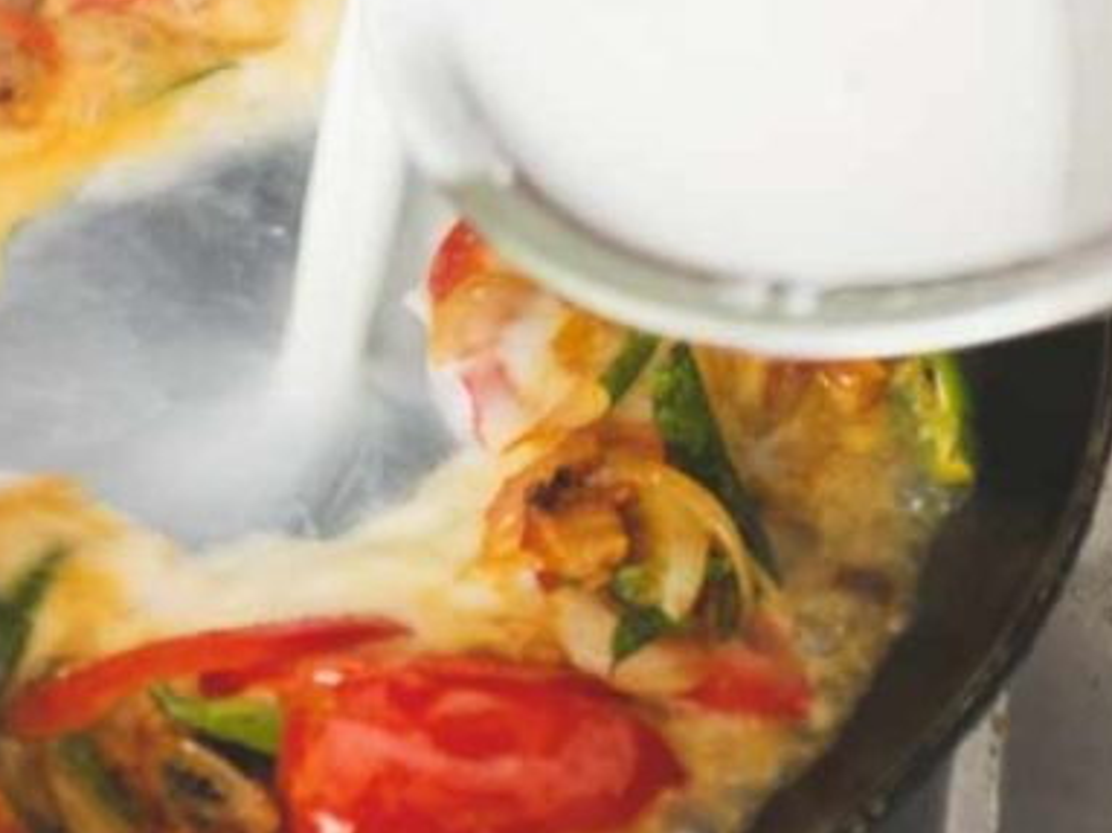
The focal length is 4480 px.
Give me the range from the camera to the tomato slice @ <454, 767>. 59.5 cm
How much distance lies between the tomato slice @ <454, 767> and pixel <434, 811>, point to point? 0.6 cm
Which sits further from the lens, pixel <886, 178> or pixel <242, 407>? pixel <242, 407>
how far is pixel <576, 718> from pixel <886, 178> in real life 9.1 cm
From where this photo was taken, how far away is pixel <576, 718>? 60.2 cm
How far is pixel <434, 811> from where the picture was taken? 59.4 cm
